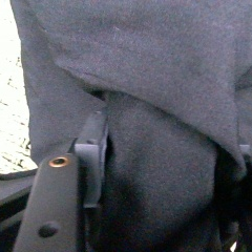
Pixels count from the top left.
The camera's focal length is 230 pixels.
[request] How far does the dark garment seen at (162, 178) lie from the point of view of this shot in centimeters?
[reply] 7.7 centimeters
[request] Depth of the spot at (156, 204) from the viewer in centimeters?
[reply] 7.8 centimeters
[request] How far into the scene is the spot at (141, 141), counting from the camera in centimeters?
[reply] 7.9 centimeters
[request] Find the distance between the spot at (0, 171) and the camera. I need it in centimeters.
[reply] 15.8 centimeters
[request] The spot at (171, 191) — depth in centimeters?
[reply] 7.7 centimeters
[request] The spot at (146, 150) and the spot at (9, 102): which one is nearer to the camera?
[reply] the spot at (146, 150)
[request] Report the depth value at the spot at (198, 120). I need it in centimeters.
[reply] 7.3 centimeters
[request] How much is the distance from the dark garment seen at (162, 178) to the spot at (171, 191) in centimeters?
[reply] 0.5 centimeters
